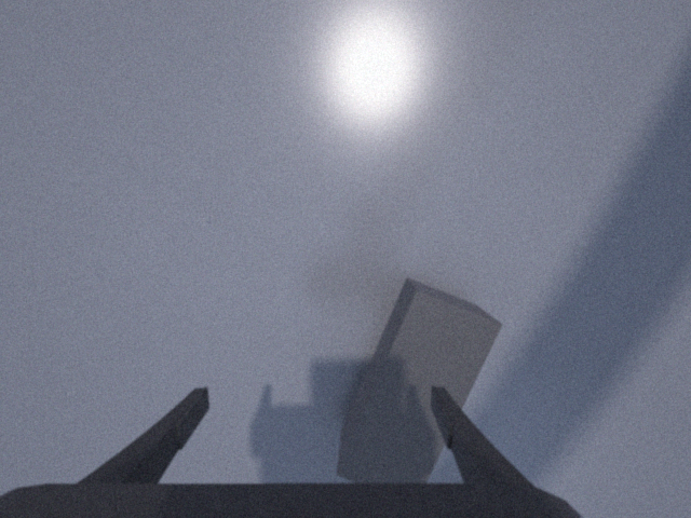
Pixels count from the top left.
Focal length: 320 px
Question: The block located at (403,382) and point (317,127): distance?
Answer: 14.1 centimeters.

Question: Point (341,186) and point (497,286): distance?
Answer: 10.5 centimeters.

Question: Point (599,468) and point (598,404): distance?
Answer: 4.2 centimeters.

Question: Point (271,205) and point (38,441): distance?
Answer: 22.2 centimeters.

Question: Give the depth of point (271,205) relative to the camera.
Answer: 18.5 centimeters.

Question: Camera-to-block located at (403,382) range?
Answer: 15.7 centimeters.

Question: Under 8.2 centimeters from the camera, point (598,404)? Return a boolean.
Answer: False

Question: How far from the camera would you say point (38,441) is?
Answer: 21.2 centimeters.

